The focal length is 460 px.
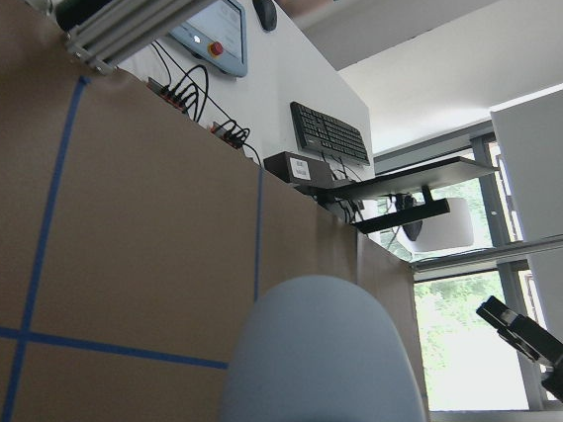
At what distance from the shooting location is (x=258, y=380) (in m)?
0.139

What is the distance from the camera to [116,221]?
609mm

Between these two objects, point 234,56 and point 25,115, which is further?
point 234,56

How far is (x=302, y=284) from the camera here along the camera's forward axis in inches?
6.96

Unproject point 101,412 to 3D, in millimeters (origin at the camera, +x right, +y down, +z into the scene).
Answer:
(-210, 236, 541)

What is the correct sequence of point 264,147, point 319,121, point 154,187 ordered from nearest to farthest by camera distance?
point 154,187 → point 264,147 → point 319,121

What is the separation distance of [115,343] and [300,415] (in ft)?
1.670

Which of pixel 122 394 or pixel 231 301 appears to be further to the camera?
pixel 231 301

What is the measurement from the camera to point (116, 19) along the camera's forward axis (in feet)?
1.788

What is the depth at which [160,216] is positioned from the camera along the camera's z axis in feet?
2.222

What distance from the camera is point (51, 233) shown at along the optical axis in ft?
1.743

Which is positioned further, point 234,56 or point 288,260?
point 234,56

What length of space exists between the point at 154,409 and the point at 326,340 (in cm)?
53.8

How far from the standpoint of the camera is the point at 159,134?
0.711 m

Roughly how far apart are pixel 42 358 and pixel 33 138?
0.812ft

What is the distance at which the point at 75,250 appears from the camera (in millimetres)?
552

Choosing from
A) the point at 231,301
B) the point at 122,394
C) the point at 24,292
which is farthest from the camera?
the point at 231,301

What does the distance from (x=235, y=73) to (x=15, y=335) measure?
785mm

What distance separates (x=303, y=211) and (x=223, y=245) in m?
0.310

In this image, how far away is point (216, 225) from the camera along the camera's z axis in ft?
2.577

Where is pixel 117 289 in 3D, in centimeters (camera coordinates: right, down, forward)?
(-21.0, 10.0, 59.2)

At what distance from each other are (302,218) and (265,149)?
24.0cm

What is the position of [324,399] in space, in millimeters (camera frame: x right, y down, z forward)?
(12, 53, 130)
